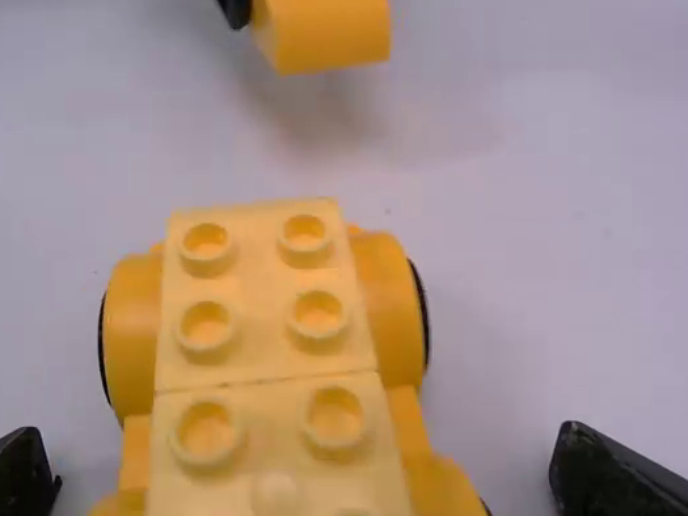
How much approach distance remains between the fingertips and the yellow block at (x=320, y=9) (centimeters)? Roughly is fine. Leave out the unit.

8

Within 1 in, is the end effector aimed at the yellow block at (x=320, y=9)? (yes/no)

No

